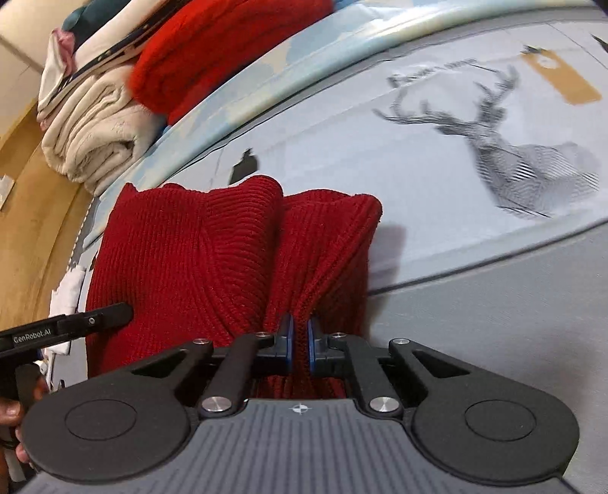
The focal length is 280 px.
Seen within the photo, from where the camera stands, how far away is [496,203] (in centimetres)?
18.7

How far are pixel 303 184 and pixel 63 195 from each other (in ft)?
3.956

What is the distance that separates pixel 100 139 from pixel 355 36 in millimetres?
803

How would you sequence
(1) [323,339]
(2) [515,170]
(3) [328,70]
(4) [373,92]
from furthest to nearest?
(3) [328,70], (4) [373,92], (2) [515,170], (1) [323,339]

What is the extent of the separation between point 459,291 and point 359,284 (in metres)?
0.077

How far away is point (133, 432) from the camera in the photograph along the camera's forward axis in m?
0.043

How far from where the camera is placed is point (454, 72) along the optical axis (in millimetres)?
262

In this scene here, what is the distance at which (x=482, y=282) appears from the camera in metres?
0.172

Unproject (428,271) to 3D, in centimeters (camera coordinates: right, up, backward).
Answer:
(9.3, -1.1, -19.9)

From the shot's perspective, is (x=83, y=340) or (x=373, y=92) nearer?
(x=373, y=92)

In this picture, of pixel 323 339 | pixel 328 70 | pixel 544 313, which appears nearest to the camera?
pixel 323 339

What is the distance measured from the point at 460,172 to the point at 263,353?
0.221 metres

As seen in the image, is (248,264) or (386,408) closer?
(386,408)

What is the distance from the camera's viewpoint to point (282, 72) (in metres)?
0.475

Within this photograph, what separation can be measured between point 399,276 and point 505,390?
0.158 meters

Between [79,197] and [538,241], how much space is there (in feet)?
4.742

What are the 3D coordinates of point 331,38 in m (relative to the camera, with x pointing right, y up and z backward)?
(0.057, 0.428, -0.443)

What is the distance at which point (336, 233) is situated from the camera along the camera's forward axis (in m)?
0.173

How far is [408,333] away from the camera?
188 millimetres

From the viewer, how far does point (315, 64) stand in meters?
0.416

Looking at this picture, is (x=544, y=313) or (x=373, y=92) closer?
(x=544, y=313)

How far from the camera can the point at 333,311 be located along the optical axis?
0.158m

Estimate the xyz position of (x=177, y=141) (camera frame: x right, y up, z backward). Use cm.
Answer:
(-32.2, 29.4, -64.1)
